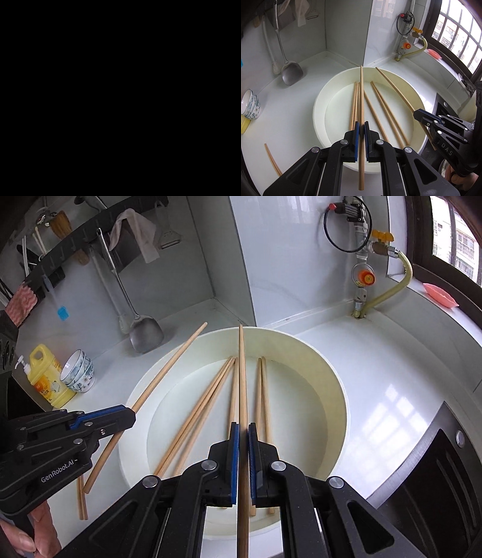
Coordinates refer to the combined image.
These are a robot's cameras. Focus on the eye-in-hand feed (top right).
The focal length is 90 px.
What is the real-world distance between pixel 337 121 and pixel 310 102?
131 millimetres

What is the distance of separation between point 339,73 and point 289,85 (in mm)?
261

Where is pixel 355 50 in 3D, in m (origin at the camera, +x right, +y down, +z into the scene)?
(-0.025, -0.191, 0.319)

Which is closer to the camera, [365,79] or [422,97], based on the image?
[365,79]

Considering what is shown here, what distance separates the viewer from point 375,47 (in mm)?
316

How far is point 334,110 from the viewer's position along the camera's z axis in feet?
0.818

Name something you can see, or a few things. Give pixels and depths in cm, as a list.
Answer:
- long wooden chopstick [361,96]: 15.8 cm
- metal spatula [291,73]: 28.5 cm
- round cream basin [319,98]: 20.8 cm

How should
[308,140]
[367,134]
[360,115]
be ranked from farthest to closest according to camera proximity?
[308,140] > [360,115] > [367,134]

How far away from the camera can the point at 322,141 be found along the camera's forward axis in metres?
0.150

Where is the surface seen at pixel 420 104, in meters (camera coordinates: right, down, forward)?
(0.175, 0.010, 0.233)

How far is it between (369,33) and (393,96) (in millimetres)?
227

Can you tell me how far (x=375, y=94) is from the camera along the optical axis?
0.968ft

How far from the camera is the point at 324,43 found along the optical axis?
1.298ft

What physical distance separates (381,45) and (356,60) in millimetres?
131

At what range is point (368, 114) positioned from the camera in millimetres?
252

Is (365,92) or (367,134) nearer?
(367,134)

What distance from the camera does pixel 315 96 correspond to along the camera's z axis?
0.299m

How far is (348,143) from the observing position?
77mm
